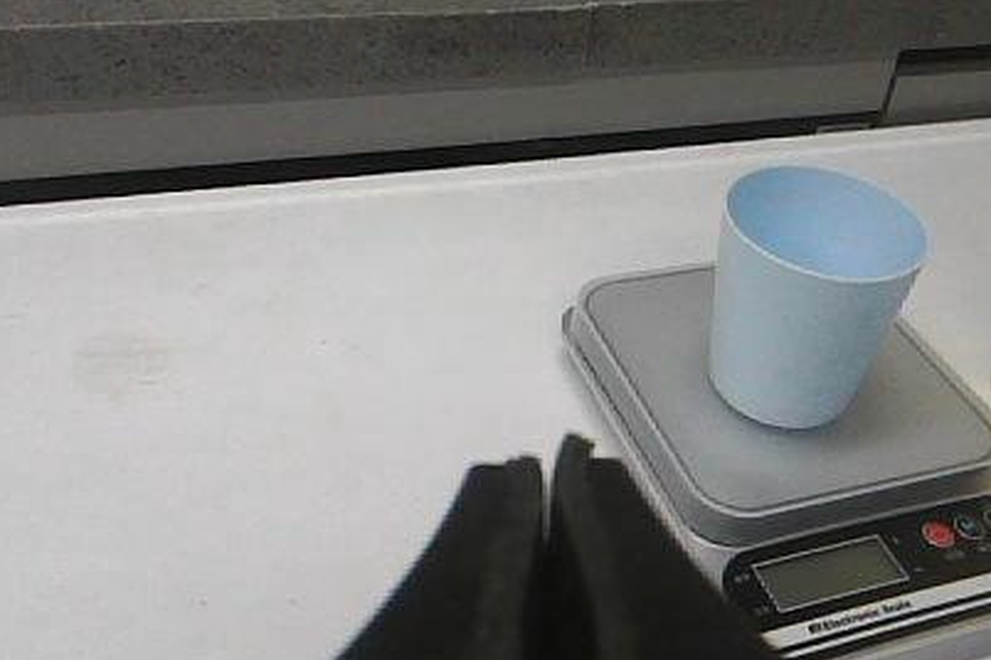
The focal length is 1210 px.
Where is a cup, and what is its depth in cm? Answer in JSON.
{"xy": [819, 247], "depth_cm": 47.6}
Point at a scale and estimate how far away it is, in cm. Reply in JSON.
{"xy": [878, 543], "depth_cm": 45.0}
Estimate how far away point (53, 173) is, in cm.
60.6
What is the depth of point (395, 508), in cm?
46.7
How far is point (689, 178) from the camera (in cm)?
69.2
